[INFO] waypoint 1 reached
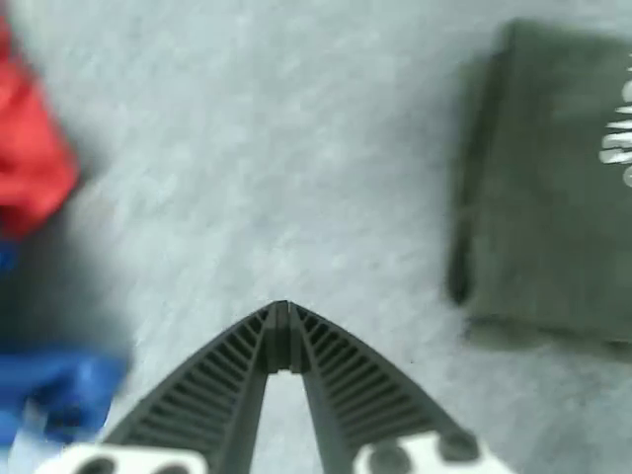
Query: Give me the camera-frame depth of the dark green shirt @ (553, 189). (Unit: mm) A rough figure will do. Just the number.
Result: 227
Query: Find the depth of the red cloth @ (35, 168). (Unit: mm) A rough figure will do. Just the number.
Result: 218
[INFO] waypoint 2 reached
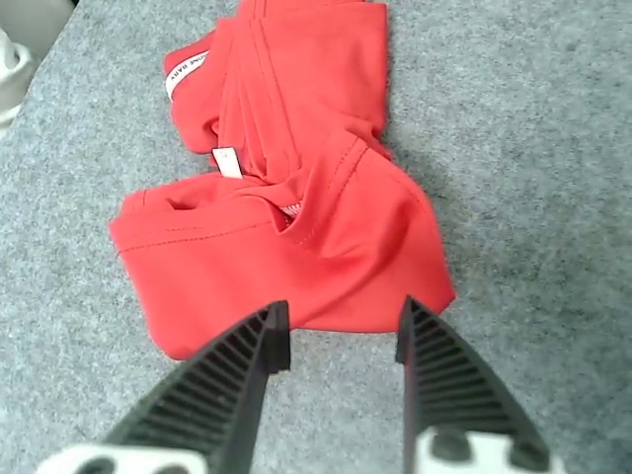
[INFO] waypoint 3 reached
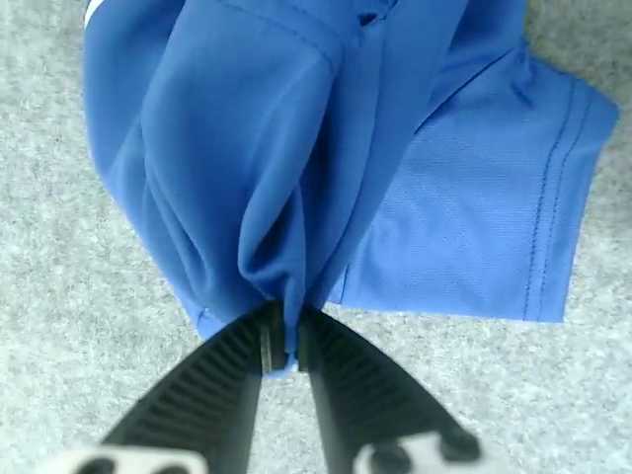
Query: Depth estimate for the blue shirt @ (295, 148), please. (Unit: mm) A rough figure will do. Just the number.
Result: 122
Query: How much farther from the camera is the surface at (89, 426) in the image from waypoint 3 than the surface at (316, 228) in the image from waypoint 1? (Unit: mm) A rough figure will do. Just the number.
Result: 46
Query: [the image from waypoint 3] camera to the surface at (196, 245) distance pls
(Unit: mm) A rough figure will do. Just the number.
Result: 130
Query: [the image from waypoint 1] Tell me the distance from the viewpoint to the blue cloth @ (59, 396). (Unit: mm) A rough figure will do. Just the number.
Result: 229
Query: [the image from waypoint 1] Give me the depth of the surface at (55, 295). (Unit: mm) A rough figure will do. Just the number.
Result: 257
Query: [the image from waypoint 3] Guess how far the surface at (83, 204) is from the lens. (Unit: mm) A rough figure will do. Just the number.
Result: 230
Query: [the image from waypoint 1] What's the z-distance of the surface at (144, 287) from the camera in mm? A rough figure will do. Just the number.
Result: 253
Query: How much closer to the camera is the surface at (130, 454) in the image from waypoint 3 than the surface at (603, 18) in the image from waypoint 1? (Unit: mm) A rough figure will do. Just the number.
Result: 151
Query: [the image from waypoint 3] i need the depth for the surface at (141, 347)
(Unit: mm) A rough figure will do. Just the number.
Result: 256
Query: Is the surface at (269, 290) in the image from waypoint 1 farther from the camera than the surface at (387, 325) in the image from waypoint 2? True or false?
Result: True
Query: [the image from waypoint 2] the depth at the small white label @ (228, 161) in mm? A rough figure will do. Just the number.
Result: 229
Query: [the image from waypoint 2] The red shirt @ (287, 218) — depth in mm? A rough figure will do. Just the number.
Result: 205
